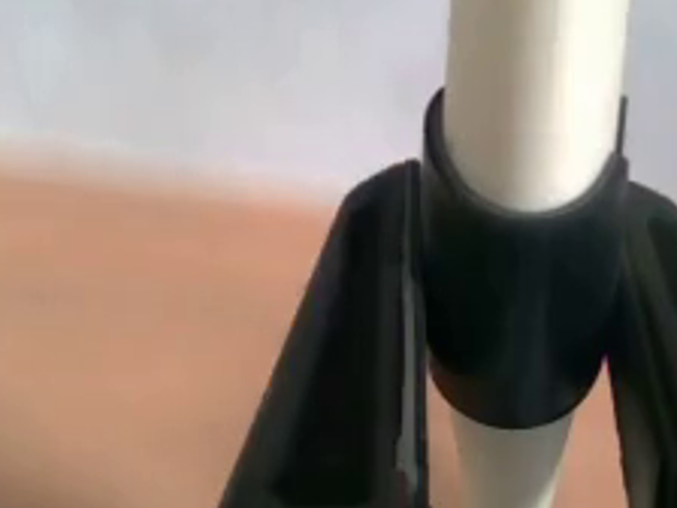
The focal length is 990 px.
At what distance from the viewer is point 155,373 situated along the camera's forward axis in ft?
1.937

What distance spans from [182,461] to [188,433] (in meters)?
0.018

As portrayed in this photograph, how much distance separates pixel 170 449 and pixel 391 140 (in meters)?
0.278

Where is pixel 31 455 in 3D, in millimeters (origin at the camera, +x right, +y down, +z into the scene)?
(-156, 104, 526)

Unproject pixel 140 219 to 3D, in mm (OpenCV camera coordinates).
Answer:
(-128, -23, 669)

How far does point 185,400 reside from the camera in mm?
585

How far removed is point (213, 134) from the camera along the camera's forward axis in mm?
681

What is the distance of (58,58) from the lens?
2.018ft

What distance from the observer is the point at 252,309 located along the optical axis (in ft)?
2.143

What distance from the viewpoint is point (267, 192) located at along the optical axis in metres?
0.731

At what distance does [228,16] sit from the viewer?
613 mm

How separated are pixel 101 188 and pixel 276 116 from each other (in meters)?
0.126

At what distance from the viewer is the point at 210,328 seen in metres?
0.630

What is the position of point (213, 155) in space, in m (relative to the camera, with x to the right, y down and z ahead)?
(-0.084, -0.068, 0.695)

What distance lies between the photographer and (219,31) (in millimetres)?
621
